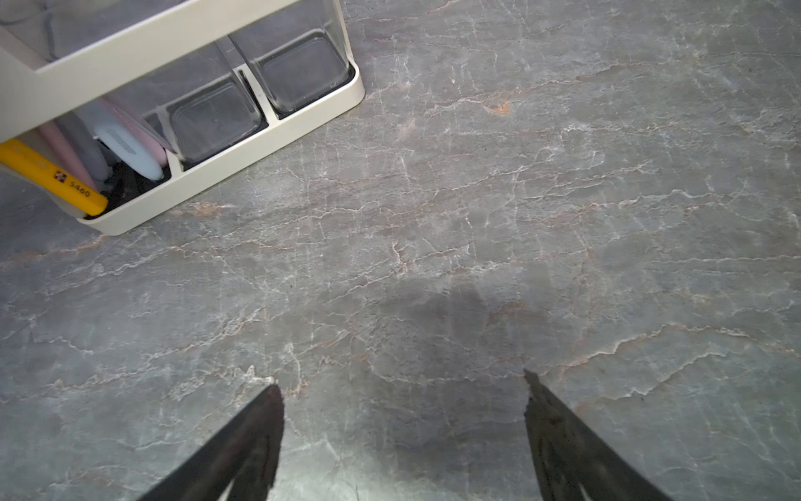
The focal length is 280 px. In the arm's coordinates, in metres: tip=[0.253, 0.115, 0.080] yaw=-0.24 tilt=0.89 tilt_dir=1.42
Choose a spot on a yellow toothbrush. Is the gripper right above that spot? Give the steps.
Yellow toothbrush: pixel (79, 195)
Where the gripper would land: (415, 394)
Offset right in the picture ≈ -0.223 m
Offset up in the picture ≈ 0.108 m
Picture right, in the arm's axes = (cos(yaw), sin(yaw)) = (cos(-0.24), sin(-0.24)) = (0.971, -0.238)
Picture up, in the arm's axes = (-sin(yaw), cos(yaw)) = (0.238, 0.971)
Move = offset right * picture right + offset up * picture up = -0.223 * (0.971, -0.238) + 0.108 * (0.238, 0.971) = (-0.191, 0.158) m
Goal = tip + move = (0.253, 0.115) + (-0.191, 0.158) = (0.062, 0.273) m
Length of the move = sqrt((-0.191)^2 + 0.158^2) = 0.248 m
Lined up (within 0.02 m)? 0.248 >= 0.02, so no
